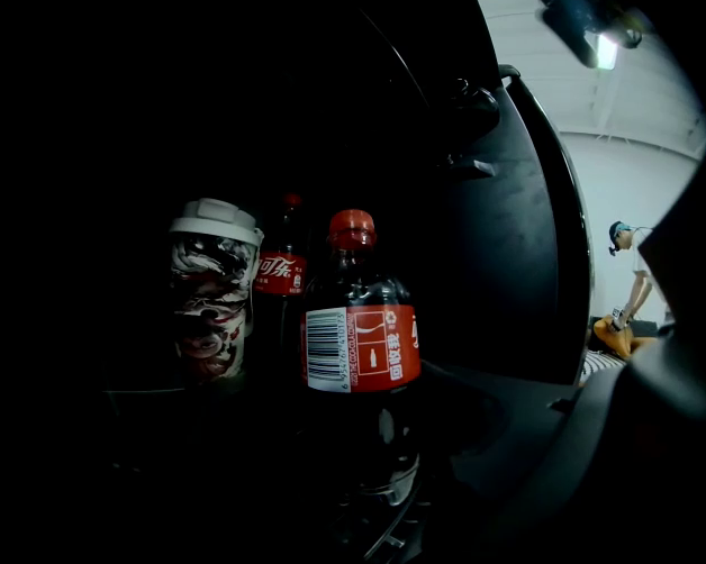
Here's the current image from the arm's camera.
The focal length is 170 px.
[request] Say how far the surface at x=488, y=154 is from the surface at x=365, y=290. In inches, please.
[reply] Approximately 7.3 inches
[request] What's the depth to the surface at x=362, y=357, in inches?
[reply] Approximately 3.2 inches
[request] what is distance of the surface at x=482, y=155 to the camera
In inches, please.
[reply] Approximately 4.7 inches
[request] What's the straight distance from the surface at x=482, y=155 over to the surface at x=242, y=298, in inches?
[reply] Approximately 10.7 inches
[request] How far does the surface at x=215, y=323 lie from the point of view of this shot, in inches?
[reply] Approximately 4.6 inches
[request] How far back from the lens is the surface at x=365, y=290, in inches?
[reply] Approximately 3.8 inches
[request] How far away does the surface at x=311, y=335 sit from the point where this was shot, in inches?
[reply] Approximately 3.7 inches
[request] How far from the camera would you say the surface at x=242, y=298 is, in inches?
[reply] Approximately 5.6 inches
